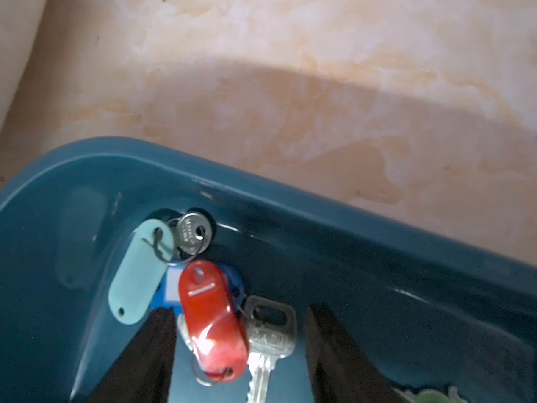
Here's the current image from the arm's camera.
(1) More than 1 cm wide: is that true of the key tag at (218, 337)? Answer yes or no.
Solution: yes
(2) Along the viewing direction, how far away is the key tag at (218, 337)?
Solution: About 12.1 cm.
